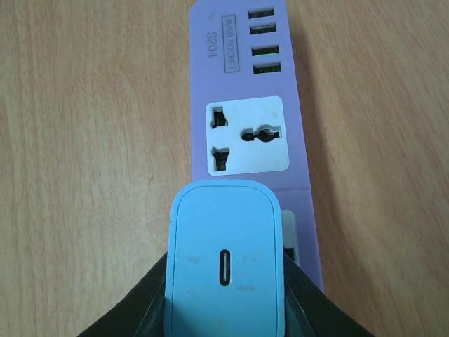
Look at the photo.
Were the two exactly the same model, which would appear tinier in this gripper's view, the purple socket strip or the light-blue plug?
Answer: the purple socket strip
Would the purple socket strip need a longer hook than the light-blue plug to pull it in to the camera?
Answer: yes
